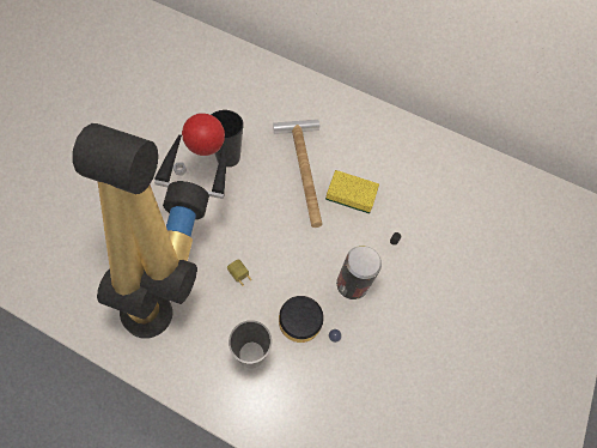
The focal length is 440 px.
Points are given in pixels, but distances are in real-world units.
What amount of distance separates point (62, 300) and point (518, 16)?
41.17 inches

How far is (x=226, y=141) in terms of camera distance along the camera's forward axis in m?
0.928

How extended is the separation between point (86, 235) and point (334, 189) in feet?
1.740

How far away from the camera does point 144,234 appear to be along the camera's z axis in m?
0.620

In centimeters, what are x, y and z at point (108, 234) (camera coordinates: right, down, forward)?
(-26.5, 1.4, 61.8)

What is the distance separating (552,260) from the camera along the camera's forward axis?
970 mm

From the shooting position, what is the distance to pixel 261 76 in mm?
1167

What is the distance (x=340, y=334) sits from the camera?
836 millimetres

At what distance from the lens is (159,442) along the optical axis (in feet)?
4.852

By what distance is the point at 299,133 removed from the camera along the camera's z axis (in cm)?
105.4

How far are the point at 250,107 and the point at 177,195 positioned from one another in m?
0.452

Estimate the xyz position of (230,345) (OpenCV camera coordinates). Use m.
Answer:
(-0.113, 0.202, 0.731)

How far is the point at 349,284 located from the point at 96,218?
21.60 inches

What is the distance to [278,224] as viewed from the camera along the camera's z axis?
96.3cm

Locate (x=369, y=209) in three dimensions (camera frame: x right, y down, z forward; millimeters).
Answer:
(154, -32, 975)

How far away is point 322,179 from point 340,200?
0.077 meters

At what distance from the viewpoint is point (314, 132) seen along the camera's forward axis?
3.580 feet

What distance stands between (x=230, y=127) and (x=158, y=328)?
457mm
